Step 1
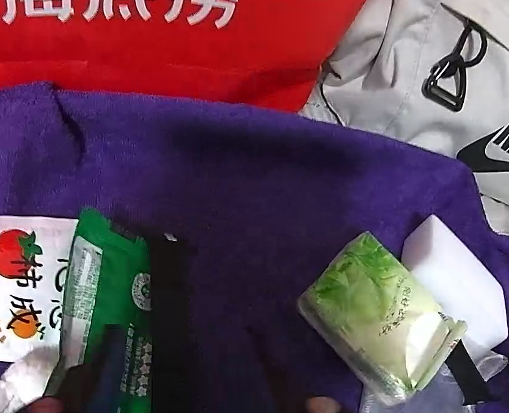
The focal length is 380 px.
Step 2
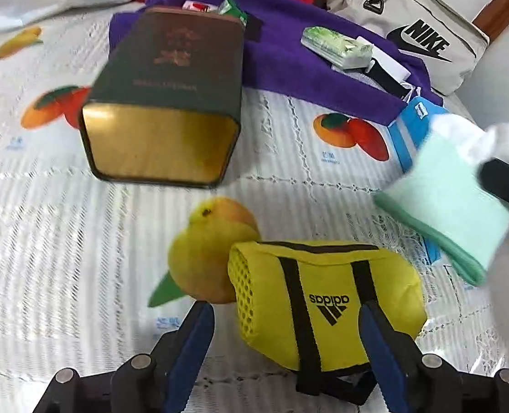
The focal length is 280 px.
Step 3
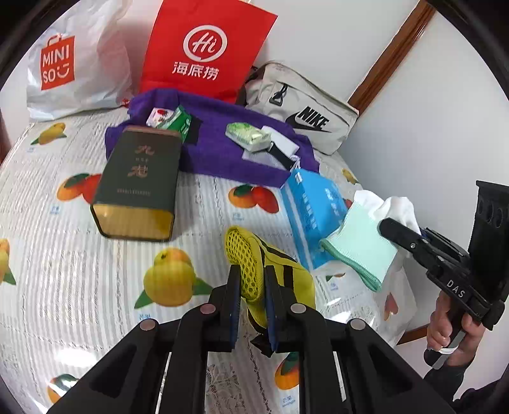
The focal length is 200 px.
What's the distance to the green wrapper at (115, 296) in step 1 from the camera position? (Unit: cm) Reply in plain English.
The depth is 13.6 centimetres.
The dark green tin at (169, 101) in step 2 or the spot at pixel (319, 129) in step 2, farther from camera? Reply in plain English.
The farther one is the spot at pixel (319, 129) in step 2.
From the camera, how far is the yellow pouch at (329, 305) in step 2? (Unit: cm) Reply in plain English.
That's 12.6 centimetres.
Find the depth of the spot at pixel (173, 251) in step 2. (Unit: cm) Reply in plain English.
Its depth is about 14.4 centimetres.
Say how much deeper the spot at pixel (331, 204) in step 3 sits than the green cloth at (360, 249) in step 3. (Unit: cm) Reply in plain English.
The spot at pixel (331, 204) in step 3 is farther by 11.7 centimetres.
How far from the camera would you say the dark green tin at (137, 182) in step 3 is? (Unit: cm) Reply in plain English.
14.9 centimetres, roughly.
